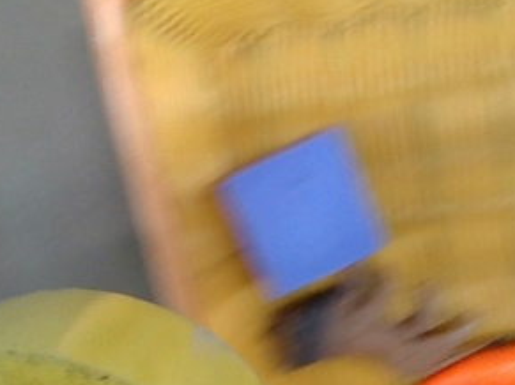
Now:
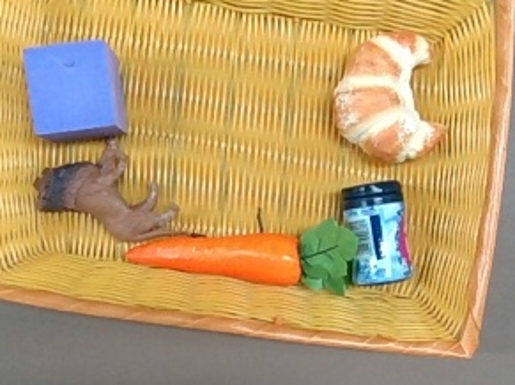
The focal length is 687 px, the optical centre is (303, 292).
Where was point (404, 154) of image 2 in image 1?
out of view
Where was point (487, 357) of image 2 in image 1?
out of view
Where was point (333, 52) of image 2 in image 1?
out of view
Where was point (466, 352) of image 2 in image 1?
out of view
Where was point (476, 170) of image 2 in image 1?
out of view
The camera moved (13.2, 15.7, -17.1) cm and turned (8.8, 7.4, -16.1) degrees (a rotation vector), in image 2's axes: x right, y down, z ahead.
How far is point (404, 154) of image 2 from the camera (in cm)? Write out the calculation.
Match in image 1: out of view, so can't triangulate
Estimated depth ≈ 53.6 cm
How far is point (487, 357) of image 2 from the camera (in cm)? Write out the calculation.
Match in image 1: out of view, so can't triangulate
Estimated depth ≈ 58.7 cm
